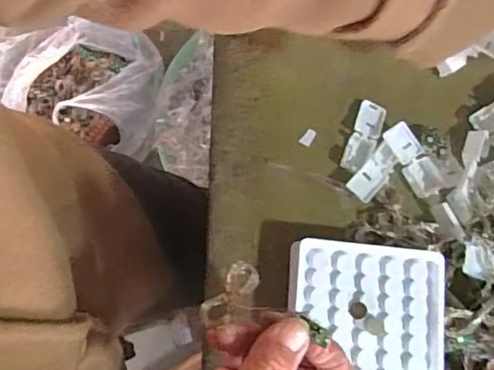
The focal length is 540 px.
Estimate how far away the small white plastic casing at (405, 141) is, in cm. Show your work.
Opposite edges: (391, 126), (413, 160)
Real size ≈ 2.9 cm
Apparent size = √((413 − 391)² + (160 − 126)²) = 40 px
Distance = focal length × real size ÷ apparent size = 540 × 2.9 ÷ 40 = 39.1 cm
